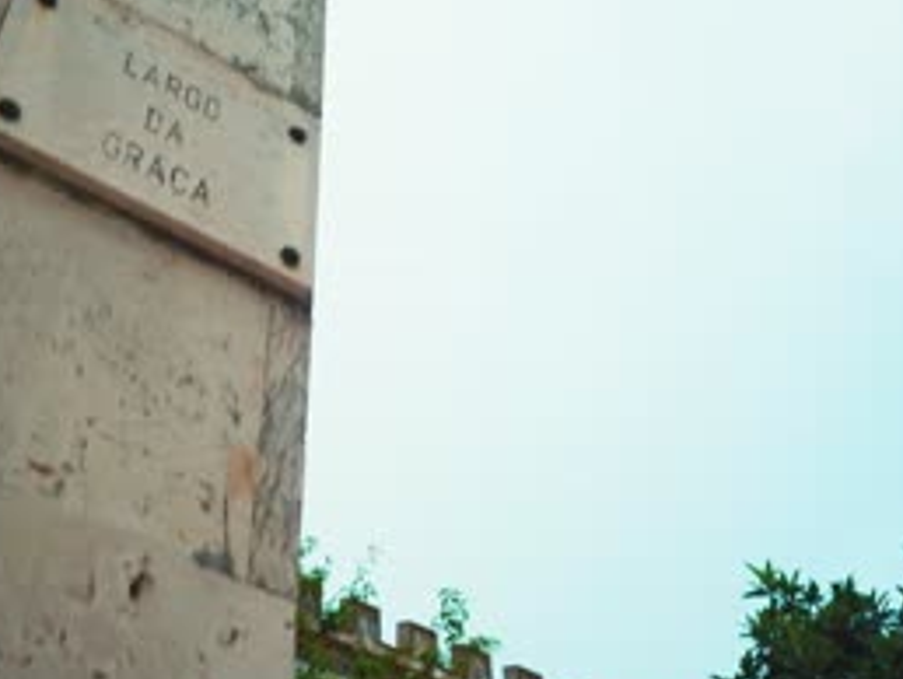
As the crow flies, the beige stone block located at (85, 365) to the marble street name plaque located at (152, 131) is 0.4 meters.
